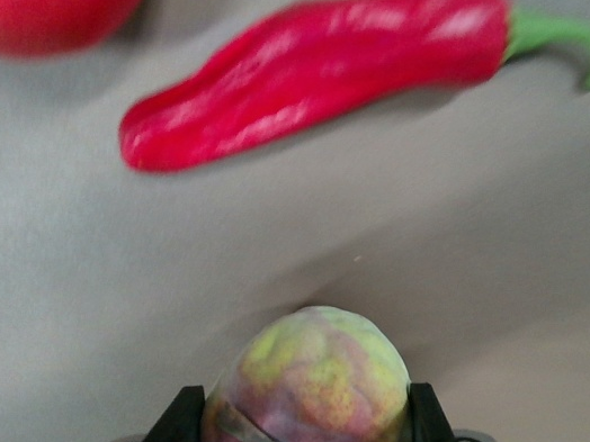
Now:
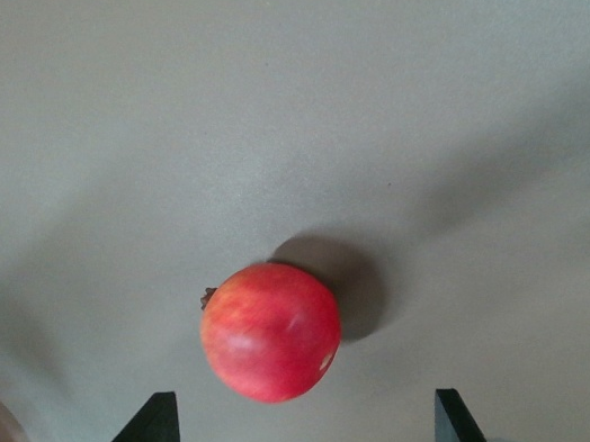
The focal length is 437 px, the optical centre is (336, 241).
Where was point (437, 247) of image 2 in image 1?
out of view
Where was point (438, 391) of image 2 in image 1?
on the gripper
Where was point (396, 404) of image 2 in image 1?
[240, 164]
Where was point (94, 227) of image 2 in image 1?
out of view
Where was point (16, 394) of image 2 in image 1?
out of view
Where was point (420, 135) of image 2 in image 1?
out of view
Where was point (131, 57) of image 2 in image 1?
out of view
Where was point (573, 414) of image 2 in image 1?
[507, 170]
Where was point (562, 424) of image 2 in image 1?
[490, 189]
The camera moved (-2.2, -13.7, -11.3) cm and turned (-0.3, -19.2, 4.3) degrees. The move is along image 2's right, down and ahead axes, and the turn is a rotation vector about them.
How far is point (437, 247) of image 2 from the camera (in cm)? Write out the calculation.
Same point in image 1: out of view, so can't triangulate
Depth ≈ 24.4 cm
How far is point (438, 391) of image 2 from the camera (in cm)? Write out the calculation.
Same point in image 1: it moves with the camera, so can't triangulate
Depth ≈ 14.5 cm
